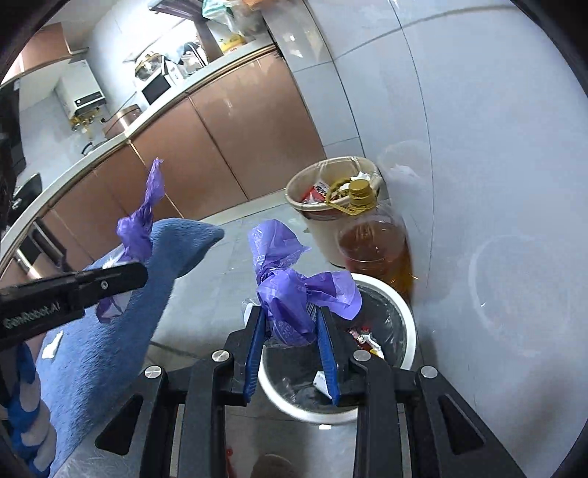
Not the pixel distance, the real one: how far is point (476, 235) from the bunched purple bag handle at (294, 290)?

0.16 meters

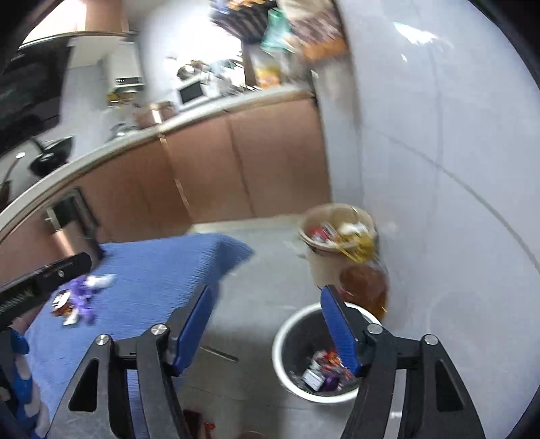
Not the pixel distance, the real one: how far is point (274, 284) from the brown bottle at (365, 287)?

0.45 meters

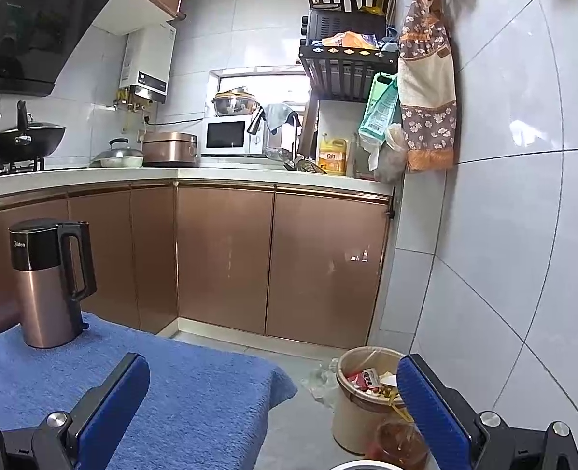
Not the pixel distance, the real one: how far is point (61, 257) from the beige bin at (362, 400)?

0.78 meters

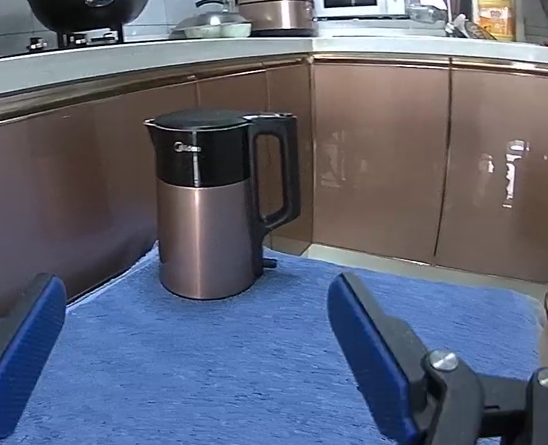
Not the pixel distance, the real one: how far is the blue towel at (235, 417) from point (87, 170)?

0.41 meters

